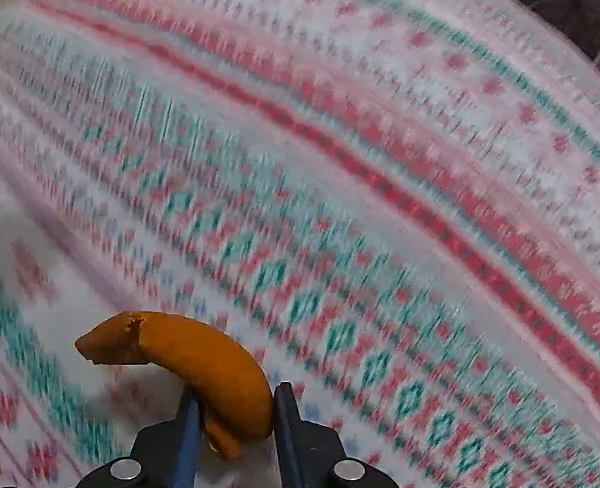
The spot at pixel (167, 409) is how far from the camera?
=> I'd say 128 millimeters.
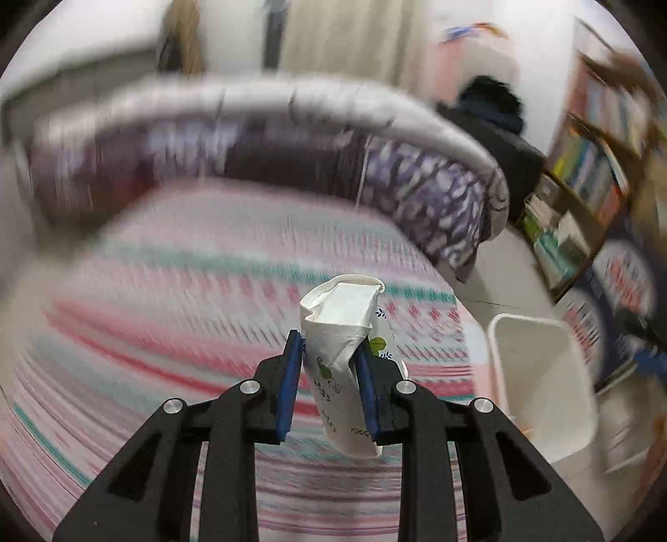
The spot at pixel (265, 334) is how far from the camera?
=> I'd say 260 millimeters.
